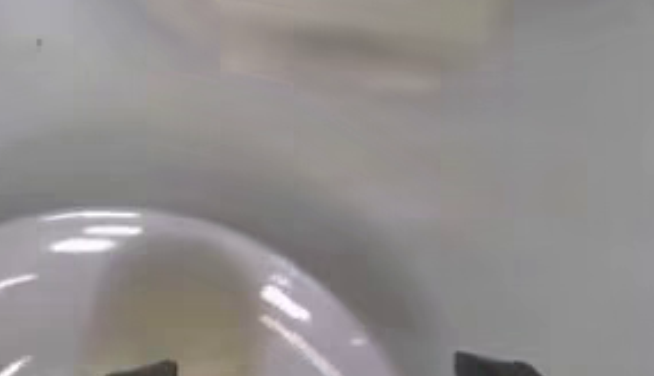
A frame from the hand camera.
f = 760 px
The z-distance from the camera to point (604, 216) is 43.0 centimeters.
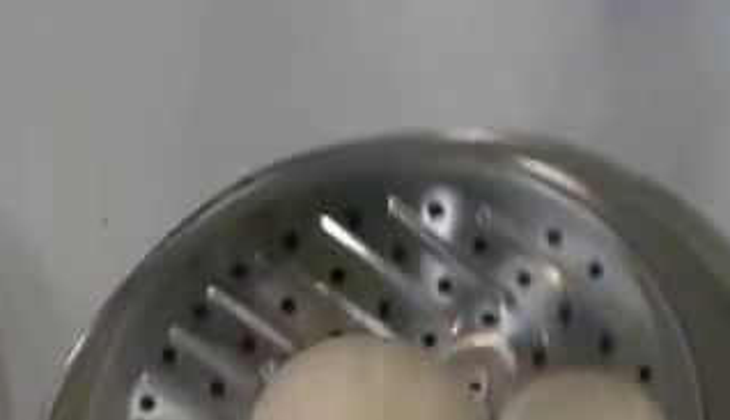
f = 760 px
The z-distance from the camera to point (177, 196) is 45.4 centimeters.
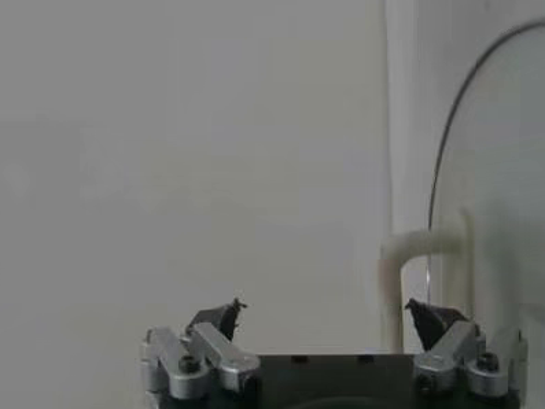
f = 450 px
The z-distance from the camera to point (433, 37) is 40.1 centimeters.
